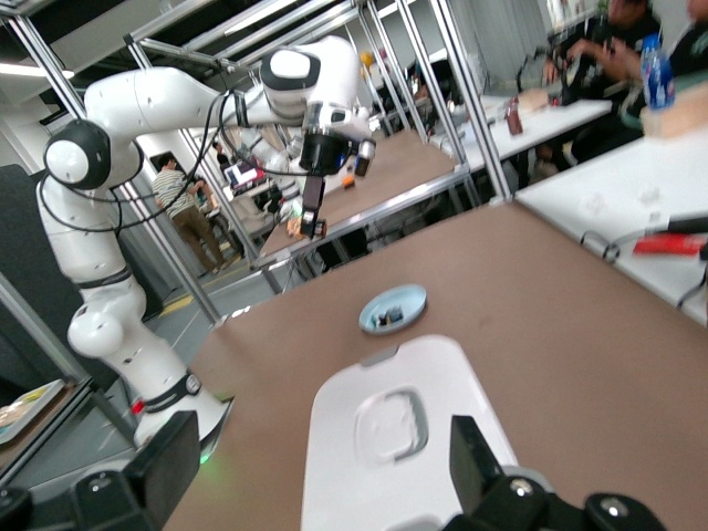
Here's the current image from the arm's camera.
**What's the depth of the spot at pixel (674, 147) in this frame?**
about 1.261 metres

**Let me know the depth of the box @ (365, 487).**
about 0.444 metres

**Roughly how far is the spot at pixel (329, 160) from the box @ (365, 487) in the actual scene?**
about 0.460 metres

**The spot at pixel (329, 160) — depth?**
about 0.672 metres

